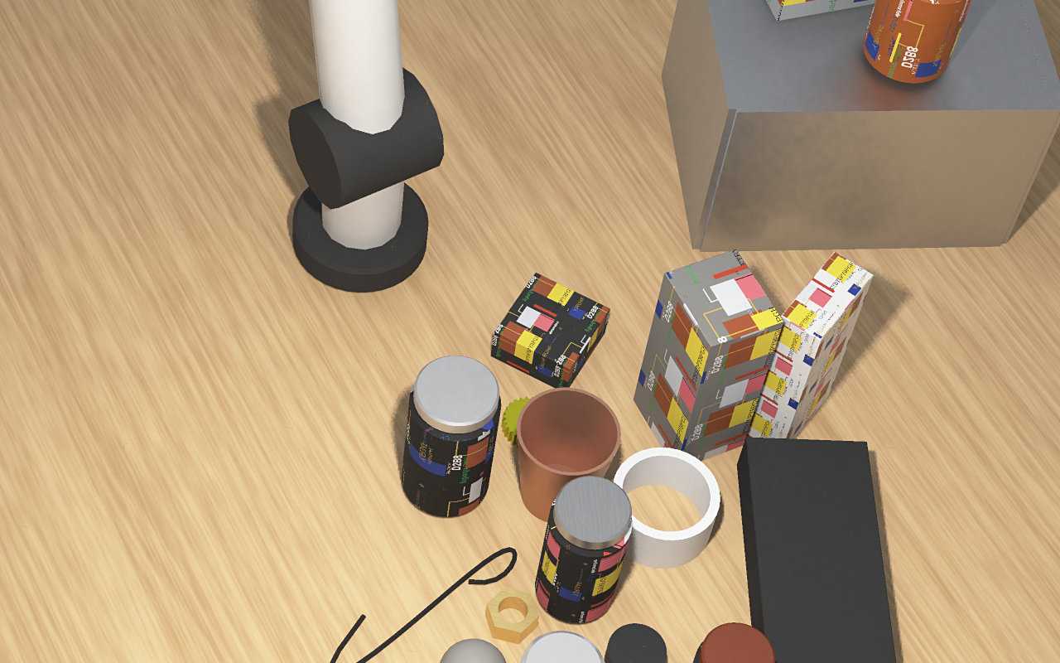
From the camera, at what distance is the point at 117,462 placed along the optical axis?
189.8 cm

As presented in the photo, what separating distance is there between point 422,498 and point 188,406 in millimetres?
230

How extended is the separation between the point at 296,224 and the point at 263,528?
306mm

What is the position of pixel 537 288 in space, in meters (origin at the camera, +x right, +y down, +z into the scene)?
(0.007, -0.039, 2.004)

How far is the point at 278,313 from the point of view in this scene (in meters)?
2.007

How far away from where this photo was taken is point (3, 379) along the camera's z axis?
1936 millimetres

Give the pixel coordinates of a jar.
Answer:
[584, 549]

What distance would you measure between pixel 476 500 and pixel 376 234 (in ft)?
0.900

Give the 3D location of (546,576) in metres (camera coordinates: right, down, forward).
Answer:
(0.014, 0.201, 1.814)

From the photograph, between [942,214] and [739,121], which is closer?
[739,121]

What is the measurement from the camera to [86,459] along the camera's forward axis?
6.224 feet

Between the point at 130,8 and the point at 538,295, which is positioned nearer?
the point at 538,295

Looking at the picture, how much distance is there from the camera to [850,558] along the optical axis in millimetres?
1861

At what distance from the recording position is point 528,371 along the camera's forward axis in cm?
199.0

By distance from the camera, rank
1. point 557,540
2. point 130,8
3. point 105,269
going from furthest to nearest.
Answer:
point 130,8 → point 105,269 → point 557,540

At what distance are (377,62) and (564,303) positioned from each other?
29.4 cm

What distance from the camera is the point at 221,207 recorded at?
2.072 m

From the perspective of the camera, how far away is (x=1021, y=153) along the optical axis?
2026mm
